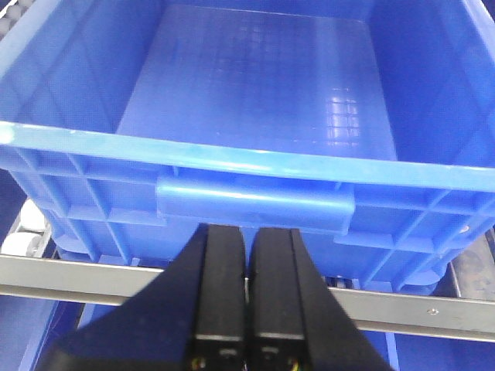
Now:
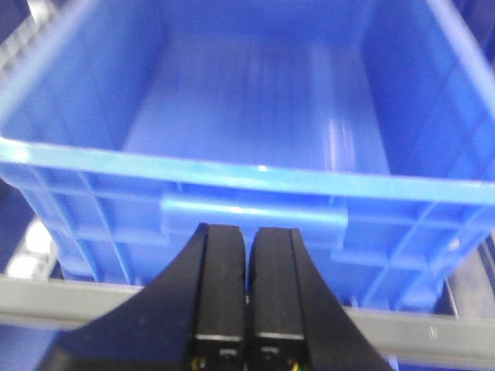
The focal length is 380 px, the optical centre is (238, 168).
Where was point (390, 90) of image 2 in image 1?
[399, 64]
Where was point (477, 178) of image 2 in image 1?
[490, 162]
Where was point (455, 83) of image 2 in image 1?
[470, 59]
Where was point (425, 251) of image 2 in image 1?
[432, 235]
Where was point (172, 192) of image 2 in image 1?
[168, 175]
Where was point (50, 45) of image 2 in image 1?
[37, 13]
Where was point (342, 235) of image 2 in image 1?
[348, 221]
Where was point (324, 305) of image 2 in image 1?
on the gripper
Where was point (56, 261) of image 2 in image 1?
[51, 240]
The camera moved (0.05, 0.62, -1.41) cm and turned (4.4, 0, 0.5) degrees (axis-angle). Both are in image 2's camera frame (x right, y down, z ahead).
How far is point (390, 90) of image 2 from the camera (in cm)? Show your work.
Match in image 1: (399, 64)
Lens distortion: small
Without the rotation = (399, 64) rotated by (-4.4, 0, -0.5) degrees = (395, 93)
Shift in x = 395 - 390 = 5 px, too small to triangulate
Depth ≈ 45.2 cm
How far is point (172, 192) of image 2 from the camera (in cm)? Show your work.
Match in image 1: (168, 175)
Lens distortion: small
Without the rotation = (168, 175) rotated by (-4.4, 0, -0.5) degrees = (168, 205)
Shift in y = 205 - 192 = 13 px
Pixels from centre = 205 - 168 = 37 px
Depth = (focal length · move down - pixels from centre · move ahead) / shift = (380 · 0.62 - 37 · (-1.41)) / 13 = (235.6 - (-52.17)) / 13 = 287.77 / 13 = 22.1 cm
